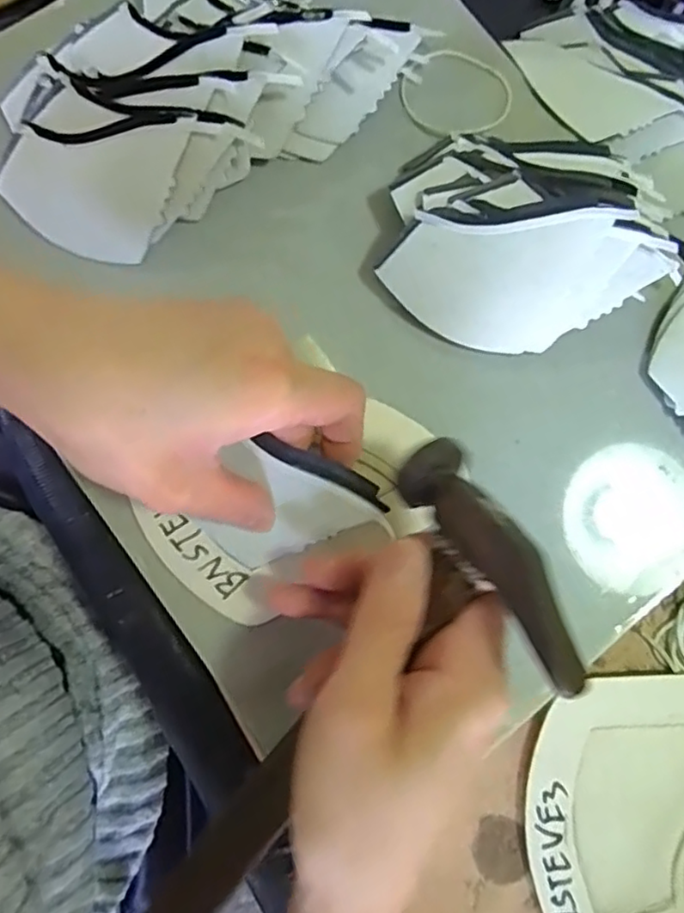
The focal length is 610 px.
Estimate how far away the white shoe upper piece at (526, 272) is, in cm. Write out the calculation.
Opposite edges: (375, 276), (680, 266)
Real size ≈ 13.6 cm
Apparent size = √((680 − 375)² + (276 − 266)²) = 305 px
Distance from the camera = focal length × real size / apparent size = 610 × 13.6 / 305 = 27.2 cm
